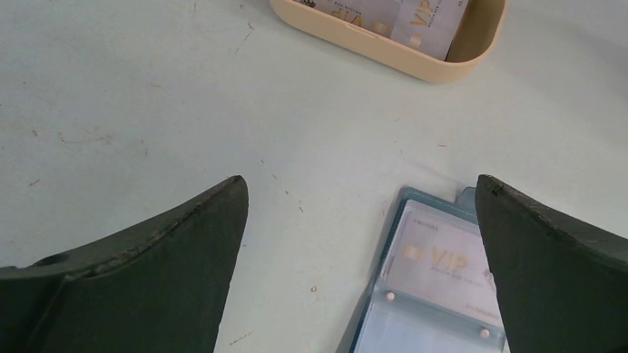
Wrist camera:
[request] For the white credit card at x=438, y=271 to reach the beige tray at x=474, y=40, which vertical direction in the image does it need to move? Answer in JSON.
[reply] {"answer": "up"}
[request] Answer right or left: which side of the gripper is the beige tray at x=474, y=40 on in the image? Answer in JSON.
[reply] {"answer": "right"}
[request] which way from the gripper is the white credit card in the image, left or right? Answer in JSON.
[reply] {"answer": "right"}
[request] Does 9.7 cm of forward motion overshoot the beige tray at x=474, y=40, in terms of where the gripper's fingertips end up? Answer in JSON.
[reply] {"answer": false}
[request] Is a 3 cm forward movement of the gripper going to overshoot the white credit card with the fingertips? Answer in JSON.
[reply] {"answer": true}
